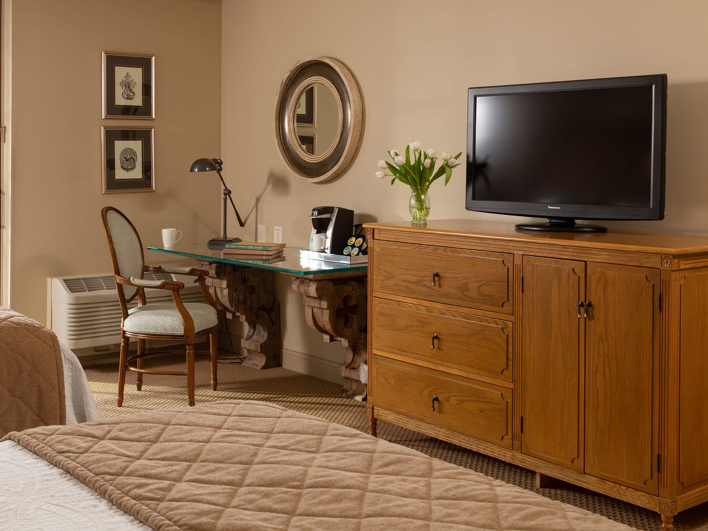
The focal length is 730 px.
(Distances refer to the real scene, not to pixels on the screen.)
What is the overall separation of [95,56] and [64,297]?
4.94 ft

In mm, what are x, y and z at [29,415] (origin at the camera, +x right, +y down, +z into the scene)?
(-1091, 505, 2477)

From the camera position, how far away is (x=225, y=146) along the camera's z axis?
507 cm

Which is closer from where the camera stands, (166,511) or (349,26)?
(166,511)

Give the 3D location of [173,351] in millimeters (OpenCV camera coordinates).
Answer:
(-1078, 512, 4391)

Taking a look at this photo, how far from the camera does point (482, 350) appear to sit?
2.79m

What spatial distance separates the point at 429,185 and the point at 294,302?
1558 millimetres

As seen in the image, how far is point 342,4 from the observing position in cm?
407

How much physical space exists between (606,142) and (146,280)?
2.75 m

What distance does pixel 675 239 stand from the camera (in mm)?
2453

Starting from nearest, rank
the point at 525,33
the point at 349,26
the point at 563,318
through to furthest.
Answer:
the point at 563,318 → the point at 525,33 → the point at 349,26

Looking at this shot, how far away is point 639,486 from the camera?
2.32 metres

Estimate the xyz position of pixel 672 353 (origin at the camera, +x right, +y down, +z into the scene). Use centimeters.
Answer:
(98, 27, 223)

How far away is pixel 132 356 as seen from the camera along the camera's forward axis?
4160 mm

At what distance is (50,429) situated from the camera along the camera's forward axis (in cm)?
156

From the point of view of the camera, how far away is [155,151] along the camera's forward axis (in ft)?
15.8

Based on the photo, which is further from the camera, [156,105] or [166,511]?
[156,105]

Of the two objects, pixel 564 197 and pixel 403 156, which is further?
pixel 403 156

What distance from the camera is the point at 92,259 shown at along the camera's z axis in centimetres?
469

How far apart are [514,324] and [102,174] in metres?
3.05

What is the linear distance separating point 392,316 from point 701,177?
4.33 ft

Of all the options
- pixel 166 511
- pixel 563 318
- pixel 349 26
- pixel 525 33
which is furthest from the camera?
pixel 349 26

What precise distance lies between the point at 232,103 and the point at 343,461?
3981 millimetres
